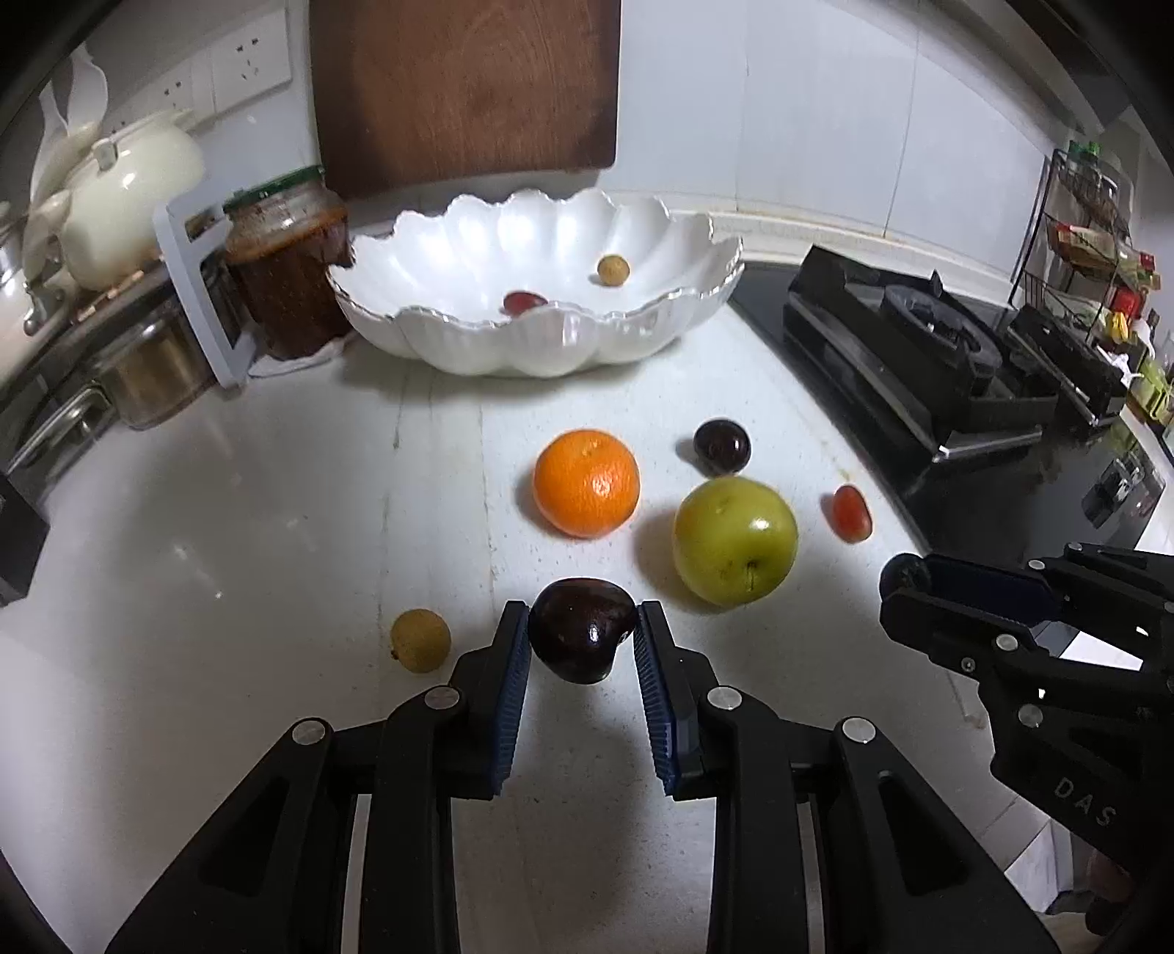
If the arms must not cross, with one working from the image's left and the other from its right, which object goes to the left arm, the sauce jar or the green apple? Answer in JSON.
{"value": "the sauce jar"}
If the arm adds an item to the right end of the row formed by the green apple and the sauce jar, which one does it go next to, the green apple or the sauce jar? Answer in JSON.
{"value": "the green apple"}
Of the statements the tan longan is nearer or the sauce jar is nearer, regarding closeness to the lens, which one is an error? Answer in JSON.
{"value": "the sauce jar is nearer"}
